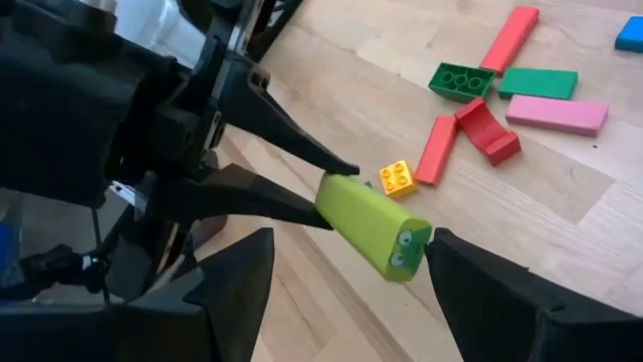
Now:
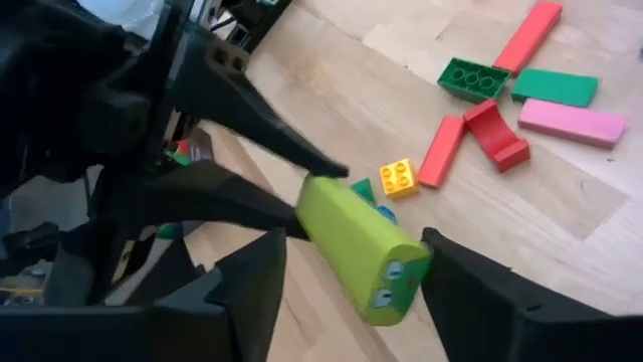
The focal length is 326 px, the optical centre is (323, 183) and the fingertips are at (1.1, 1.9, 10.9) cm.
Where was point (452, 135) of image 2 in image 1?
[445, 134]
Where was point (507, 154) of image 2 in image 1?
[498, 147]
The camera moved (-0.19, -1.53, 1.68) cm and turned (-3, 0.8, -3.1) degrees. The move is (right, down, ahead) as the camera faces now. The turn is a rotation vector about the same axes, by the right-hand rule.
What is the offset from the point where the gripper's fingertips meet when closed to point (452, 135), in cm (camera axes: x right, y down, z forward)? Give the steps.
Match in image 1: (445, 134)
Lens distortion: small
Without the rotation = (445, 134) rotated by (3, -0.8, 3.1) degrees = (444, 123)
Shift in y = 123 - 135 = -12 px
Pixels from centre = 123 - 183 = -60 px
Depth = (focal length × move down - pixels from centre × move ahead) / shift = (326 × (-1.53) - (-60) × 1.68) / (-12) = (-498.78 - (-100.8)) / (-12) = -397.98 / (-12) = 33.2 cm
Right of the camera = (x - centre x) × depth / focal length = (452 - 323) × 33.2 / 326 = 13.1 cm
Down from the camera = (y - centre y) × depth / focal length = (135 - 183) × 33.2 / 326 = -4.9 cm
Offset = (right, down, depth) - fingertips = (13.1, -4.9, 33.2) - (1.1, 1.9, 10.9) = (12.0, -6.8, 22.3) cm
Between the fingers? no
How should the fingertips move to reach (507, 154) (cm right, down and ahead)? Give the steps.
Match in image 1: (498, 147)
Lens distortion: small
Without the rotation = (498, 147) rotated by (3, -0.8, 3.1) degrees = (495, 139)
Shift in y = 139 - 154 = -15 px
Pixels from centre = 139 - 183 = -44 px
Depth = (focal length × move down - pixels from centre × move ahead) / shift = (326 × (-1.53) - (-44) × 1.68) / (-15) = (-498.78 - (-73.92)) / (-15) = -424.86 / (-15) = 28.3 cm
Right of the camera ≈ 16.1 cm
Down from the camera ≈ -2.6 cm
Offset = (right, down, depth) - fingertips = (16.1, -2.6, 28.3) - (1.1, 1.9, 10.9) = (15.0, -4.5, 17.4) cm
Between the fingers? no
